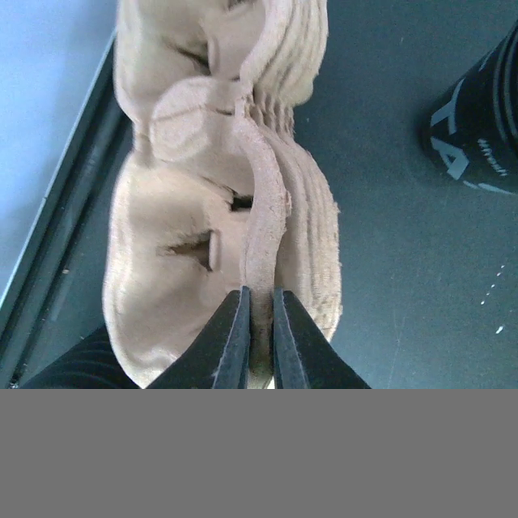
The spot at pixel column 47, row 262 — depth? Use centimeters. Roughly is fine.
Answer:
24 centimeters
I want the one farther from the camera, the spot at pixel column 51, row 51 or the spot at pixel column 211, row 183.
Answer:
The spot at pixel column 51, row 51
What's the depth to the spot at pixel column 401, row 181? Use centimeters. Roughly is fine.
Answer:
21 centimeters
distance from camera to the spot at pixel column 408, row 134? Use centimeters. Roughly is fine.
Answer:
20 centimeters
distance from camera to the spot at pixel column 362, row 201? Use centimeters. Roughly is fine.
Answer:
21 centimeters
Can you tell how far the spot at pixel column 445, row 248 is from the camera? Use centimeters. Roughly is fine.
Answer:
20 centimeters
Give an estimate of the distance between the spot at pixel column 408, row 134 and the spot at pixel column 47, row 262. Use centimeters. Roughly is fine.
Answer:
27 centimeters
